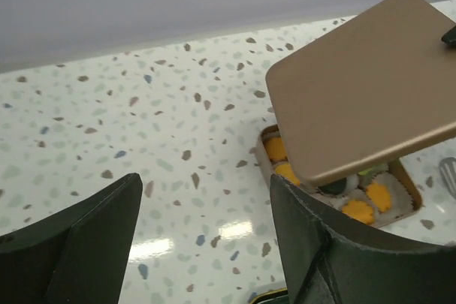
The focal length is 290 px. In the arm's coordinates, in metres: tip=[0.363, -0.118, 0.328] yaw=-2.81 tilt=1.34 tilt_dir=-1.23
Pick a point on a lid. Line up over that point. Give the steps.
Lid: at (363, 98)
Going straight down, the gripper lands at: (221, 250)
Offset right in the picture ≈ 0.135 m
Offset up in the picture ≈ 0.101 m
Picture right, in the arm's axes = (cos(yaw), sin(yaw)) = (cos(-2.81), sin(-2.81)) = (-0.946, -0.326)
Picture up, in the arm's axes = (-sin(yaw), cos(yaw)) = (0.326, -0.946)
Move = offset right × picture right + offset up × picture up = 0.135 × (-0.946, -0.326) + 0.101 × (0.326, -0.946) = (-0.095, -0.140) m
Goal = tip + move = (0.363, -0.118) + (-0.095, -0.140) = (0.268, -0.258) m
Length of the move = √((-0.095)² + (-0.140)²) = 0.169 m
Lined up already (within 0.02 m)? 0.169 ≥ 0.02, so no
